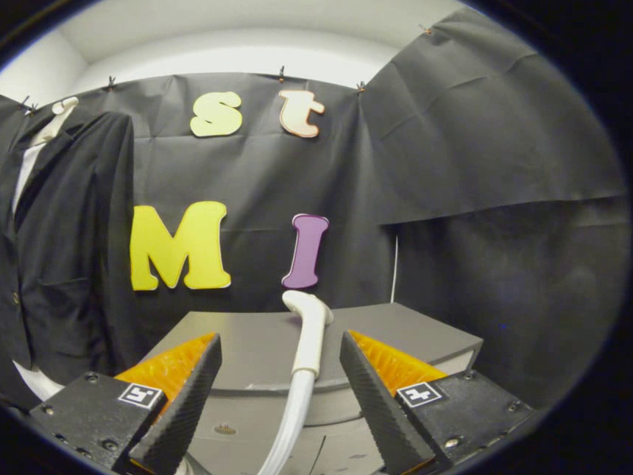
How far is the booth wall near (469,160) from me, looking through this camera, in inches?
19.1 in
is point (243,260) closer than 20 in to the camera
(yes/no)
no
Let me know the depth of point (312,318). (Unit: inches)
14.3 in
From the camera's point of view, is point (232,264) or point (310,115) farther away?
point (310,115)
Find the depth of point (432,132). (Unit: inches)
23.2 in
